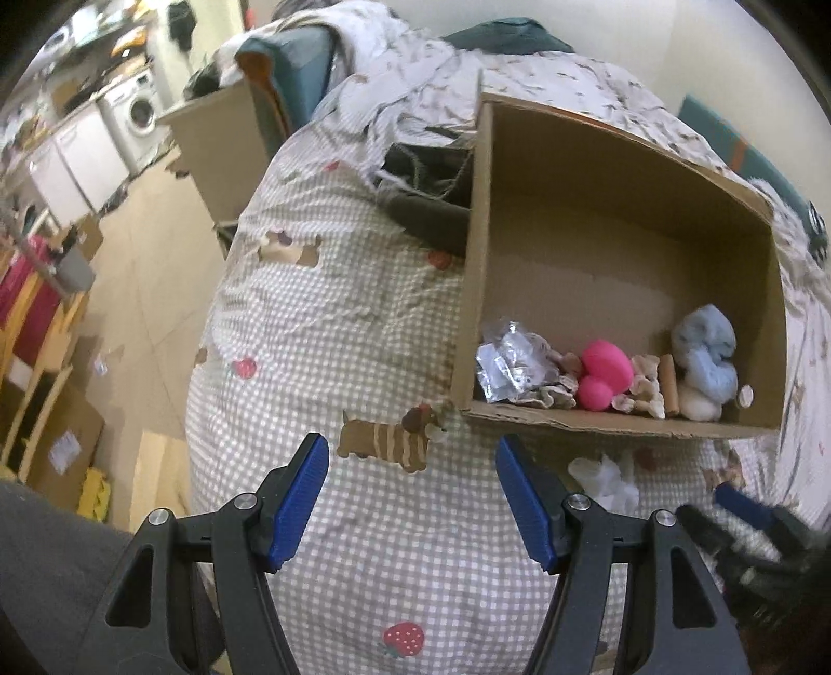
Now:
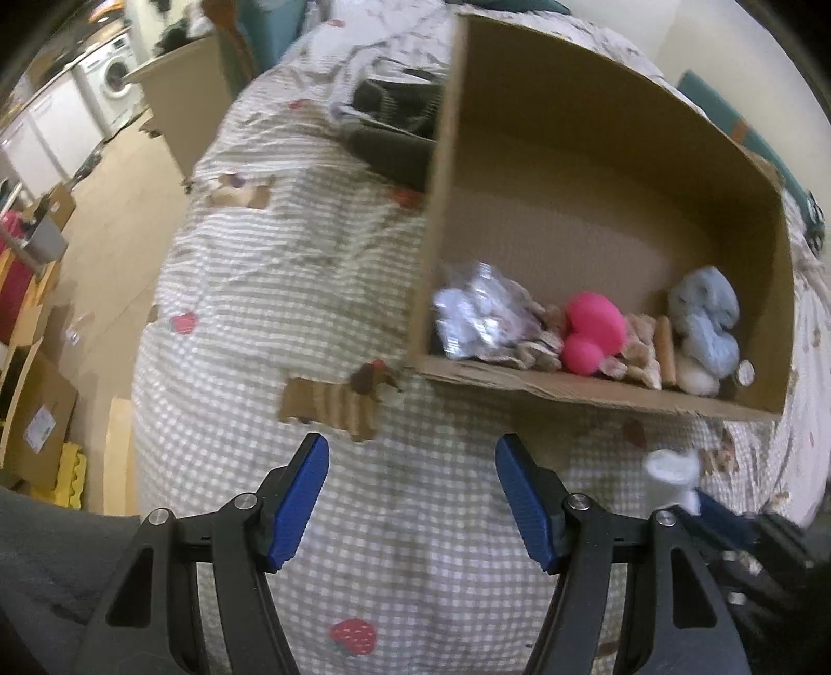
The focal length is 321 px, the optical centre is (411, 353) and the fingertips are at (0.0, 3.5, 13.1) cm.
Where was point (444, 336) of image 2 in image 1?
[483, 384]
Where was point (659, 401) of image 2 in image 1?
[663, 427]
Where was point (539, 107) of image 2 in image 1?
[553, 175]
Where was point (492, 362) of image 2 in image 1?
[520, 404]
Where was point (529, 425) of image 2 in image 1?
[554, 457]
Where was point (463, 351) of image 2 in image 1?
[496, 395]
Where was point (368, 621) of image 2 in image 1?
[418, 623]
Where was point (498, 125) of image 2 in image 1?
[518, 192]
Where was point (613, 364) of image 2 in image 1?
[622, 400]
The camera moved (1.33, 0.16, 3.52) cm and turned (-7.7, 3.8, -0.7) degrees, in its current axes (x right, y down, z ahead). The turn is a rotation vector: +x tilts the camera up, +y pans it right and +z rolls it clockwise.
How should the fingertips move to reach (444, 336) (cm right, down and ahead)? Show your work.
Same point in image 1: (483, 384)
Lens distortion: small
With the camera's turn undone = (483, 384) rotated by (7.7, -3.8, 0.7) degrees = (461, 341)
Shift in x = 461 - 444 = 17 px
Pixels from centre = 461 - 411 = 50 px
Depth = (focal length * move right - pixels from centre * move ahead) / shift = (321 * 1.33 - 50 * 3.52) / 17 = (426.93 - 176) / 17 = 250.93 / 17 = 14.8 cm
Right of the camera = (x - centre x) * depth / focal length = (444 - 411) * 14.8 / 321 = 1.5 cm
Down from the camera = (y - centre y) * depth / focal length = (336 - 353) * 14.8 / 321 = -0.8 cm
Offset = (right, down, depth) - fingertips = (1.5, -0.8, 14.8) - (0.0, 3.5, 13.1) = (1.5, -4.3, 1.7) cm
Between the fingers? no
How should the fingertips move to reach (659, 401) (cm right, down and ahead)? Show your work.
Same point in image 1: (663, 427)
Lens distortion: too large to triangulate
Depth by eye: about 11.9 cm
Right of the camera: about 11.9 cm
Down from the camera: about 2.3 cm
Offset = (right, down, depth) - fingertips = (11.9, 2.3, 11.9) - (0.0, 3.5, 13.1) = (11.9, -1.2, -1.2) cm
Between the fingers? no
